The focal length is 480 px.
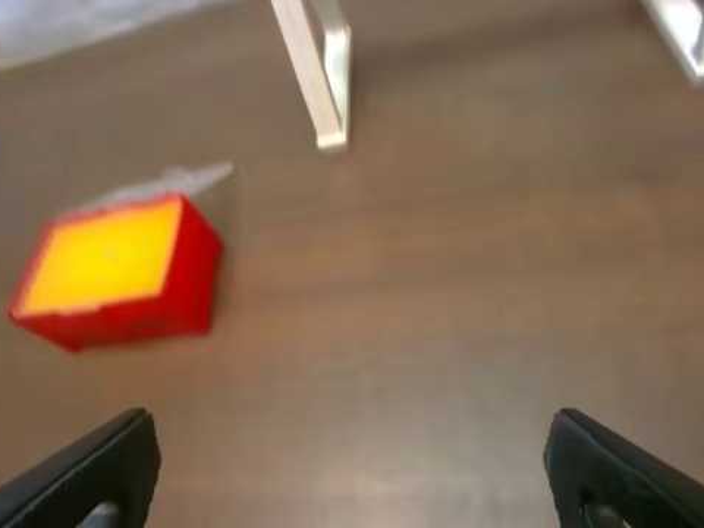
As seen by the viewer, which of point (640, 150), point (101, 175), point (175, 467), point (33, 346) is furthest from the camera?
point (101, 175)

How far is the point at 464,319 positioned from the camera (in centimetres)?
29.3

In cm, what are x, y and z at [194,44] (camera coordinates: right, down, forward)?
(-19.0, -26.4, 57.6)

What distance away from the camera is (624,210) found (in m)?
0.301

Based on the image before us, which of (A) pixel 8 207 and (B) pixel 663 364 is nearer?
(B) pixel 663 364

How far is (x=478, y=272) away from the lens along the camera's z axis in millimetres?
307

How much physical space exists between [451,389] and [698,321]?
136 mm

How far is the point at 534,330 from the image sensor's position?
0.277 meters

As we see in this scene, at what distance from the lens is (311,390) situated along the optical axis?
0.295 metres

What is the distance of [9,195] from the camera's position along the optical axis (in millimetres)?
513

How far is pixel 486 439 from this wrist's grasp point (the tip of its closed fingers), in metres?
0.180

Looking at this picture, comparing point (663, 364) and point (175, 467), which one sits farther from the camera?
point (175, 467)

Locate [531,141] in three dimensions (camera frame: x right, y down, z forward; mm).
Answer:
(132, -90, 352)

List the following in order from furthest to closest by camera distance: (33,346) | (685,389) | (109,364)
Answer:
(33,346)
(109,364)
(685,389)

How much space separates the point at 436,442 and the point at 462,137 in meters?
0.230

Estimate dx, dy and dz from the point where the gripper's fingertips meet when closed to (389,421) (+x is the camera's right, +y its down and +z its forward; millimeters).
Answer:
(21, 58, 173)

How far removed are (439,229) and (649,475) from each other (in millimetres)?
271

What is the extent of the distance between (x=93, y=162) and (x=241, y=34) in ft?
0.728

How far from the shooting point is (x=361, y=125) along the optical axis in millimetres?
413

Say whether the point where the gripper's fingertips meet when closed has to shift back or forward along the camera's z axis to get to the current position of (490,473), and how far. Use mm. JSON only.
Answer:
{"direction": "forward", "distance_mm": 145}

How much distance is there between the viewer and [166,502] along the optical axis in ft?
0.928

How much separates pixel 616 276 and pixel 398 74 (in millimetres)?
265

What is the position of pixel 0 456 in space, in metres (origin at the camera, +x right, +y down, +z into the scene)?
(-0.248, 0.136, 0.334)

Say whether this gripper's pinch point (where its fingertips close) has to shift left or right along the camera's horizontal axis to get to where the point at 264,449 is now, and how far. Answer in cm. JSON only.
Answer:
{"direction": "left", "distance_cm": 5.2}

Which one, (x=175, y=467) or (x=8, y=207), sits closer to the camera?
(x=175, y=467)

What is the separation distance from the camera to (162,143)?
484 mm

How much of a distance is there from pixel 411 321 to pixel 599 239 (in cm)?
12.6
